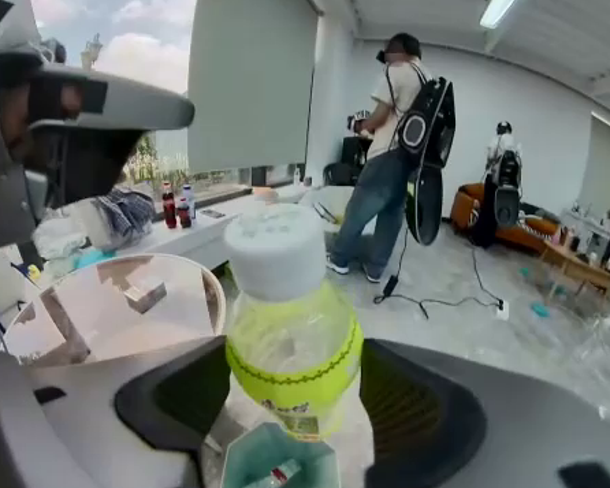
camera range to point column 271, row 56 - 132 cm
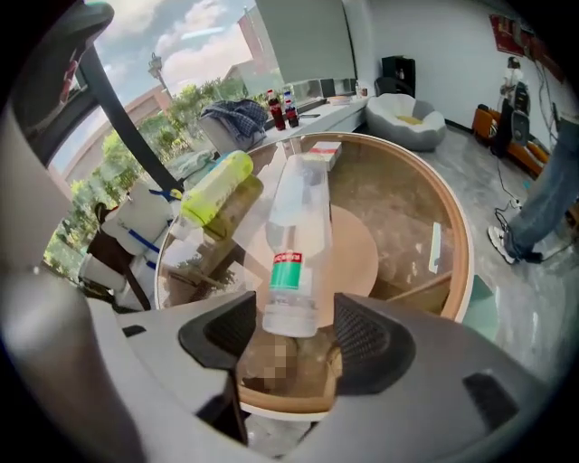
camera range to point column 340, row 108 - 84 cm
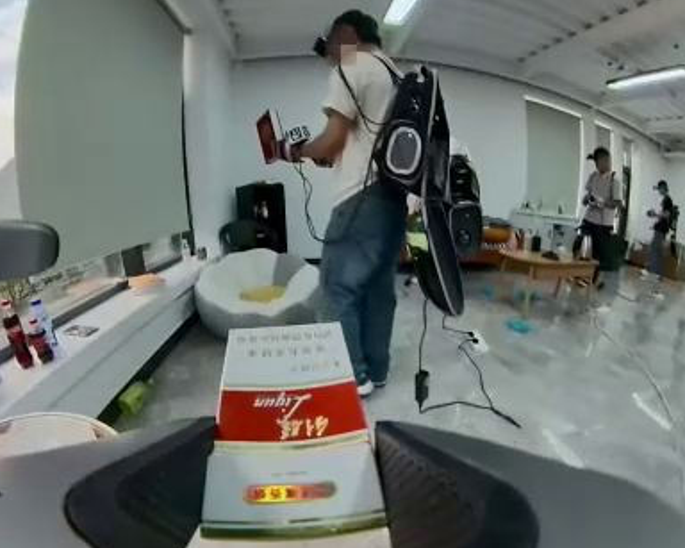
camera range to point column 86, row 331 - 77 cm
